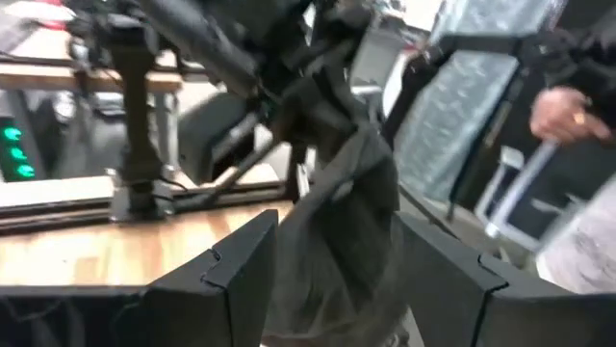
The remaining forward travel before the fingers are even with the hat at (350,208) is 0.09 m.
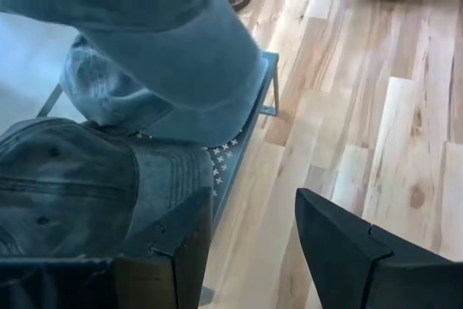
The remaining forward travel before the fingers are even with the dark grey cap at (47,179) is 0.13 m.
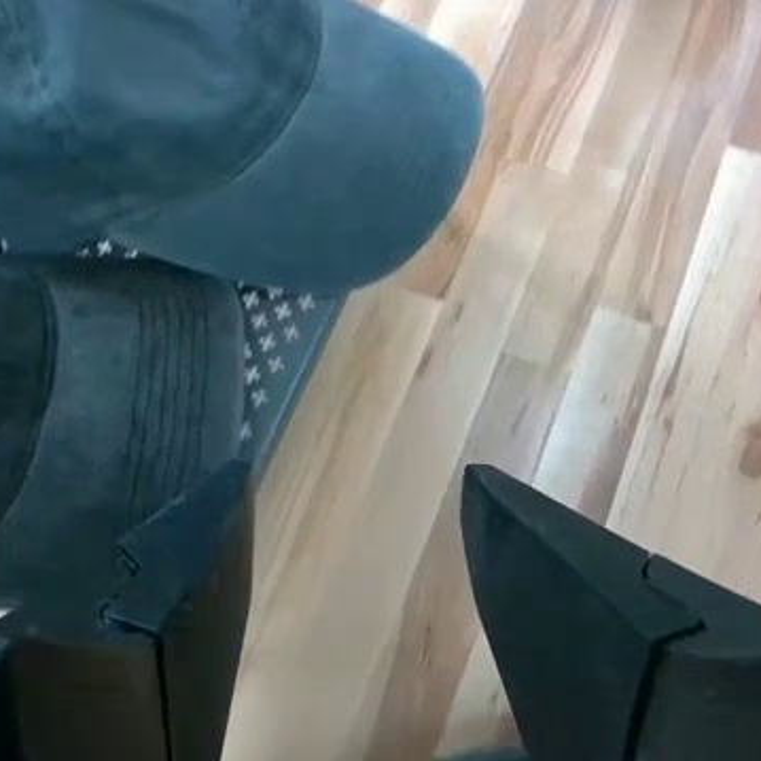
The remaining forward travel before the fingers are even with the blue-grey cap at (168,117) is 0.18 m.
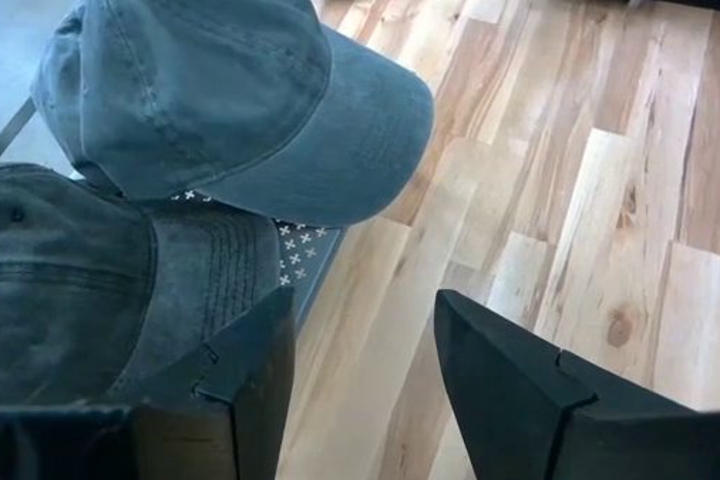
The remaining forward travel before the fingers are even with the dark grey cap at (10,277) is 0.12 m.
